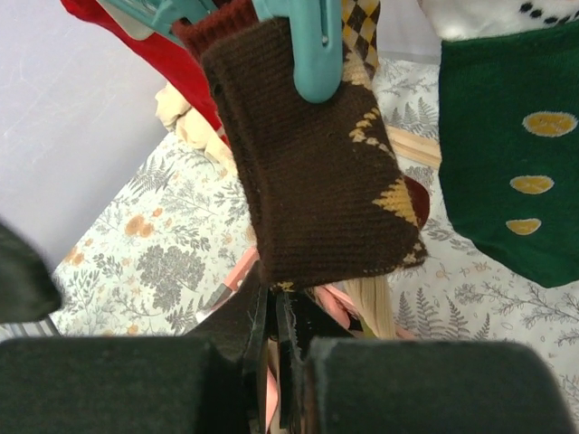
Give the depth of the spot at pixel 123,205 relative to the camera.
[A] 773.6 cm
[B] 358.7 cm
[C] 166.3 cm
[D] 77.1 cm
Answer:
[D] 77.1 cm
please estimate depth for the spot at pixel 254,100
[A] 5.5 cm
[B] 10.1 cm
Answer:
[B] 10.1 cm
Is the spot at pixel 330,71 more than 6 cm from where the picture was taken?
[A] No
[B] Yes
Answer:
[B] Yes
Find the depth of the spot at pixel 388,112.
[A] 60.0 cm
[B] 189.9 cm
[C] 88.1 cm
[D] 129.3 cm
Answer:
[A] 60.0 cm
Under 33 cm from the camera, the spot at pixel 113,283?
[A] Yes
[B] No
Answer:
[B] No
